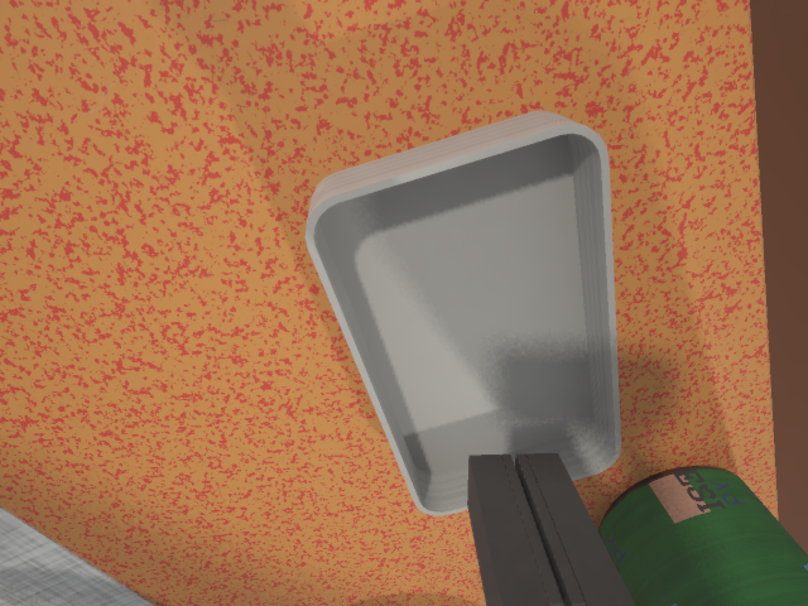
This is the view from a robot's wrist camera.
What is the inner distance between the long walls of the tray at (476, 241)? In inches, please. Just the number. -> 2.6
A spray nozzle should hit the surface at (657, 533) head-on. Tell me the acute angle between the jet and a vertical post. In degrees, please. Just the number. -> 90
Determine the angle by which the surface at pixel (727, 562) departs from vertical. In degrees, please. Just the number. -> 0
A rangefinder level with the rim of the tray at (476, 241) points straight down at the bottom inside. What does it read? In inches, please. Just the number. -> 0.7
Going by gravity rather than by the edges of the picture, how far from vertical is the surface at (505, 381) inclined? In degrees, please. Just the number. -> 90
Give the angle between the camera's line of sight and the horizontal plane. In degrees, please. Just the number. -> 59
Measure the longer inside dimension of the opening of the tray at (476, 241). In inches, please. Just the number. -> 4.5
